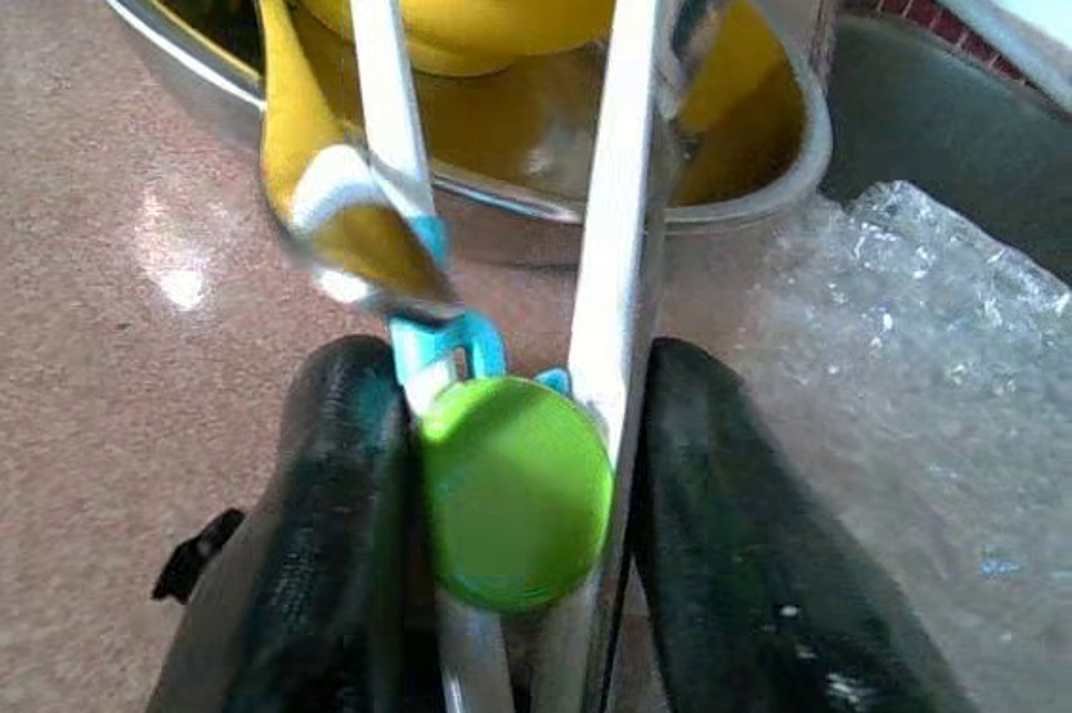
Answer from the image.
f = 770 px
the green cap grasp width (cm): 1.9
